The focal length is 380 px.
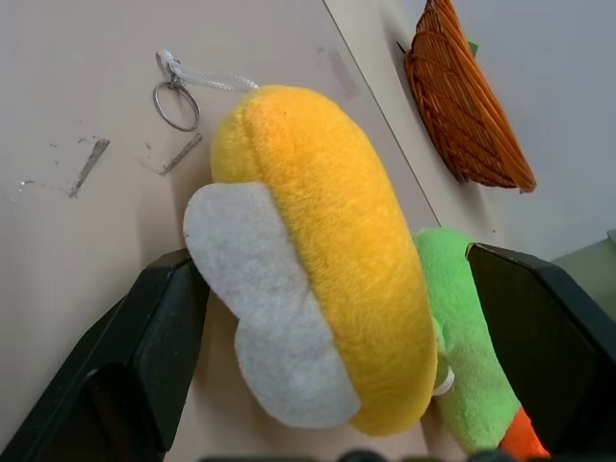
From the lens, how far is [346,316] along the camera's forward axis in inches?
3.41

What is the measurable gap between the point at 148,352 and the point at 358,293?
0.153 ft

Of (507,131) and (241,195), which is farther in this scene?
(507,131)

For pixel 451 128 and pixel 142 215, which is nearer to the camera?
pixel 142 215

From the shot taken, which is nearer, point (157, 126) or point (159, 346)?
point (159, 346)

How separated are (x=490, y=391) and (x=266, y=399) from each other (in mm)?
119

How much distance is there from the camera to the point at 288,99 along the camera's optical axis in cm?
10.3

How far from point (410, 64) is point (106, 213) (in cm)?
44.6

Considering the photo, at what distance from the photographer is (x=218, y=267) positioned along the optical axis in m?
0.09

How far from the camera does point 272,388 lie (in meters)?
0.09

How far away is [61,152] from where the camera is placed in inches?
3.90

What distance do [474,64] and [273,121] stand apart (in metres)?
0.35

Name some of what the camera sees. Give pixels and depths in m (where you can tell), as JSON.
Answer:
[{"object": "key ring", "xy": [175, 91]}, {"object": "green plush", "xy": [472, 357], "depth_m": 0.163}]

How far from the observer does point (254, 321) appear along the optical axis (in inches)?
3.31

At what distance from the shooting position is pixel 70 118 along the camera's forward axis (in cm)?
10.4

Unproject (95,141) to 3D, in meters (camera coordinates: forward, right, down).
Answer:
(0.108, -0.060, -0.026)

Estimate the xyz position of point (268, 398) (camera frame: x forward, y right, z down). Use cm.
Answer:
(8.5, -0.9, 3.7)

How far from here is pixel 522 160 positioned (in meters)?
0.39
